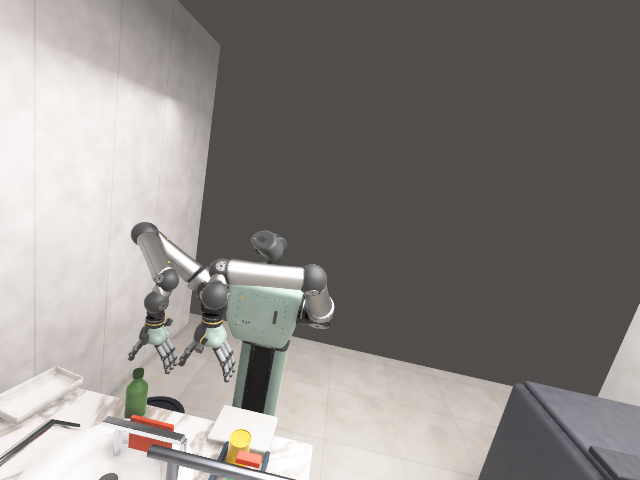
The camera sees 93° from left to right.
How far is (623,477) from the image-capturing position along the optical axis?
1.036m

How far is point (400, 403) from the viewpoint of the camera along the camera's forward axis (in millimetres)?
2667

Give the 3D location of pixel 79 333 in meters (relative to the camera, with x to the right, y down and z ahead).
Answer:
(-1.394, 0.542, 1.765)

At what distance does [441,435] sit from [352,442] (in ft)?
2.517

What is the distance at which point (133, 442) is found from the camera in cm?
90.3

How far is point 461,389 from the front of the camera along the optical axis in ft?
9.984

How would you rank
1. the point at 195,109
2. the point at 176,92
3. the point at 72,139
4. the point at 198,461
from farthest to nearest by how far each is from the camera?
1. the point at 195,109
2. the point at 176,92
3. the point at 72,139
4. the point at 198,461

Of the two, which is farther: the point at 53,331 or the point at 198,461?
the point at 53,331

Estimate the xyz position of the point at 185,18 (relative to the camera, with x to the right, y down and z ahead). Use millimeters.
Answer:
(-936, -1541, 2119)

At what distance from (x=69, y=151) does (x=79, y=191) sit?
206 mm

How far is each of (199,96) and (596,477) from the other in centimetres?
318.0

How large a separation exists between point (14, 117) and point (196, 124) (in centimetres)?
145.4

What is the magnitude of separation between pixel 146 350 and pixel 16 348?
119.6cm

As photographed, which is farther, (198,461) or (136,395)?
(136,395)

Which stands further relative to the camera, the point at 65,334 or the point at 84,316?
the point at 84,316

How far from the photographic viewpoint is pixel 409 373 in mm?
3135

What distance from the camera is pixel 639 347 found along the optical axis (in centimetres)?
272.5

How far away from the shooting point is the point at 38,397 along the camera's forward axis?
3.571 feet

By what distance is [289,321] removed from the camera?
1241 millimetres

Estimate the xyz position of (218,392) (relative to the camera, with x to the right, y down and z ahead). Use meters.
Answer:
(-0.792, 1.190, 2.378)

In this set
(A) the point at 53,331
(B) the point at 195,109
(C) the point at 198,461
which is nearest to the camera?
(C) the point at 198,461

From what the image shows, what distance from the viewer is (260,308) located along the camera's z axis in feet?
4.064

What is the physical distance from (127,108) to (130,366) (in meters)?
1.863
